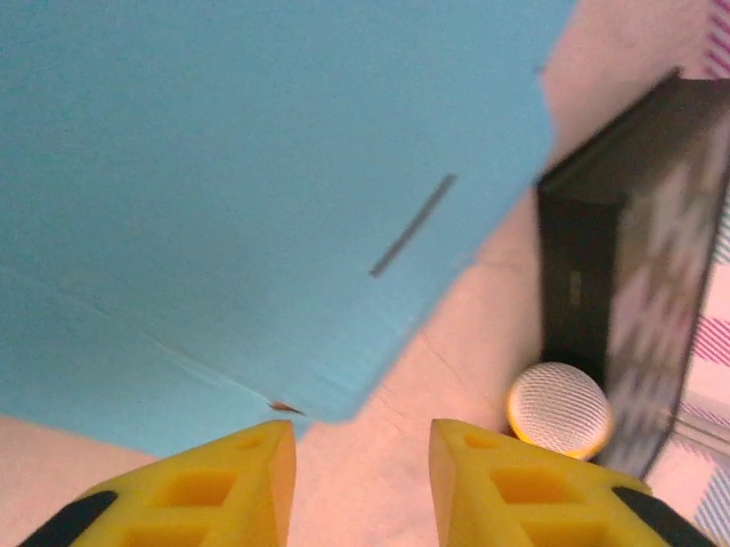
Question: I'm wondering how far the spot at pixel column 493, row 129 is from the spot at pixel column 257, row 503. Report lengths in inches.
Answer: ~6.5 in.

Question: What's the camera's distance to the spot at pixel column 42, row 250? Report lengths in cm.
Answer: ~9.2 cm.

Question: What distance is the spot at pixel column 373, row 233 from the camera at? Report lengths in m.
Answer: ~0.153 m.

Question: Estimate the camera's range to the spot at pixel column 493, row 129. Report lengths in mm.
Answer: ~181 mm.

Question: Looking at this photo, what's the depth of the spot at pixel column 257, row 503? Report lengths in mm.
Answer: ~63 mm.

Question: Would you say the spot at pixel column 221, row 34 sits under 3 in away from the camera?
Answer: No.

